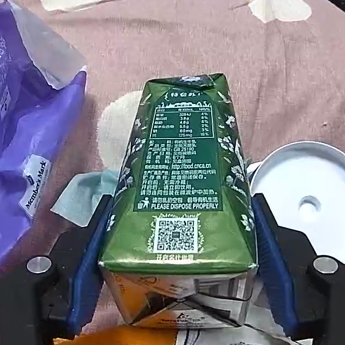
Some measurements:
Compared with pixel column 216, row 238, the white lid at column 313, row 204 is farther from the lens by 56 mm.
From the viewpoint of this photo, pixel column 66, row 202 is 158 mm away.
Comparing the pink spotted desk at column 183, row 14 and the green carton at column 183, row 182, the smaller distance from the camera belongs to the green carton.
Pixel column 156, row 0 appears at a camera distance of 272 mm.
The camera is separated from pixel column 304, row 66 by 228 mm.
